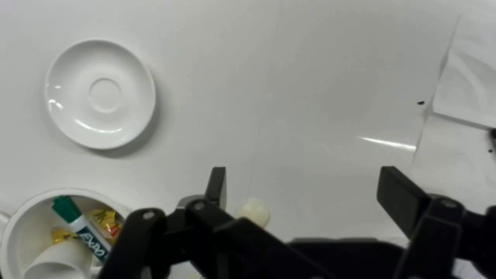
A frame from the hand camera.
For my lab report, what is the width of the flatter white saucer (centimeters)?
11.9

How much distance separates the camera from the white bowl (centimeters)?
30.6

